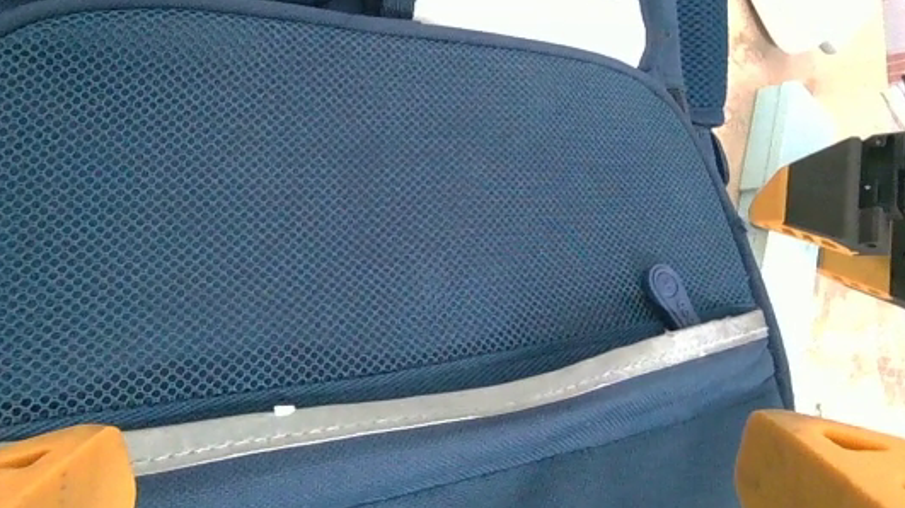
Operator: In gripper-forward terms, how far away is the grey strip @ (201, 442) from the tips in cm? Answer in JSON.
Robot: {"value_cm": 1.5}
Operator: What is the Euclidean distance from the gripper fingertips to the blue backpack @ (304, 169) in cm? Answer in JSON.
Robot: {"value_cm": 7.4}
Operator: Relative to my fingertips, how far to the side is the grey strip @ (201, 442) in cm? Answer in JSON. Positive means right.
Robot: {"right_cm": -4.0}
